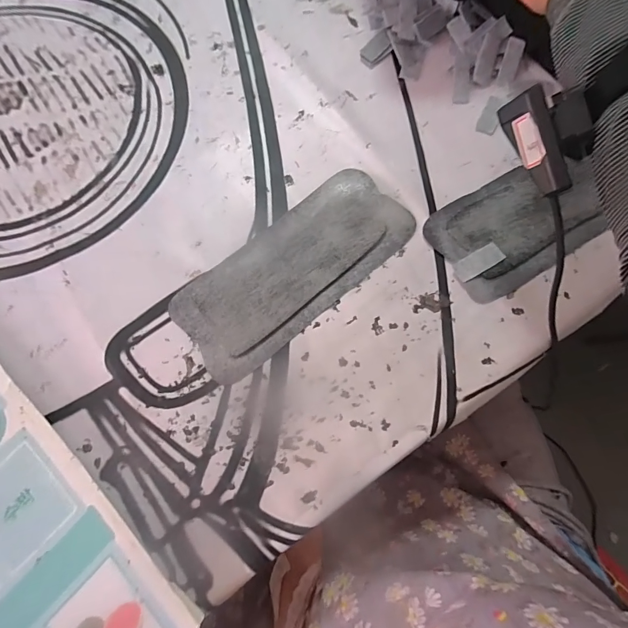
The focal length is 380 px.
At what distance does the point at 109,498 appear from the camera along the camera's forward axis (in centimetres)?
28.9

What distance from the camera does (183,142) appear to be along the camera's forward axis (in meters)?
0.387

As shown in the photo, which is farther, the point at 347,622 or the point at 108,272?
the point at 108,272

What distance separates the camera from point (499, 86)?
40.7cm

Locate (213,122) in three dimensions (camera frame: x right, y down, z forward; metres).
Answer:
(-0.105, -0.200, 0.397)

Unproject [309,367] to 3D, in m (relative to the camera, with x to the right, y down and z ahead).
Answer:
(-0.003, 0.045, 0.324)

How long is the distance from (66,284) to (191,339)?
0.415 feet

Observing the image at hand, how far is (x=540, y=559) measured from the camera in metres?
0.358

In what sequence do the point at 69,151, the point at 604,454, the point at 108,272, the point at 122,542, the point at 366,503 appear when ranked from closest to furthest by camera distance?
the point at 122,542
the point at 108,272
the point at 69,151
the point at 366,503
the point at 604,454

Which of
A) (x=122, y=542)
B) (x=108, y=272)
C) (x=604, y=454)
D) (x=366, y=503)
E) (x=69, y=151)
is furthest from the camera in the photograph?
(x=604, y=454)

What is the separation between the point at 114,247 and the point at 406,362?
286 millimetres

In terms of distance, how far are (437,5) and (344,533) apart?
578mm

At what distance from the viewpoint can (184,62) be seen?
41.8 cm

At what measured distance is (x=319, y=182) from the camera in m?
0.376

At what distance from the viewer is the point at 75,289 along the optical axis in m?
0.342

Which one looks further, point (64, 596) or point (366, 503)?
point (366, 503)

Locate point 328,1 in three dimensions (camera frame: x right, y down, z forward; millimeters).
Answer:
(17, -364, 442)

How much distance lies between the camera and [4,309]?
33.5 centimetres

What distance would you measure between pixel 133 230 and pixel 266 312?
0.154 m

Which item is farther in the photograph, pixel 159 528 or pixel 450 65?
pixel 450 65

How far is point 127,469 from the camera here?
0.994 feet

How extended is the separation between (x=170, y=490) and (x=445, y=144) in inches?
16.10

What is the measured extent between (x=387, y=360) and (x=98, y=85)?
41.7cm
